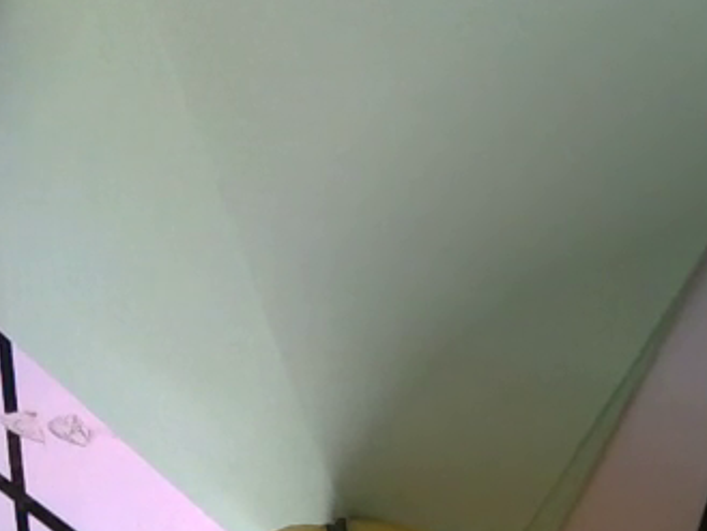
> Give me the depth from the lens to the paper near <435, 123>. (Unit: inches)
2.8
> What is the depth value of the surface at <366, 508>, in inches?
3.6
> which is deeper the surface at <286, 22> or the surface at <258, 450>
surface at <258, 450>
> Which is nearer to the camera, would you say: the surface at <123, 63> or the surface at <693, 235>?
surface at <693, 235>
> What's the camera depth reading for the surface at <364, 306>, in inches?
3.3
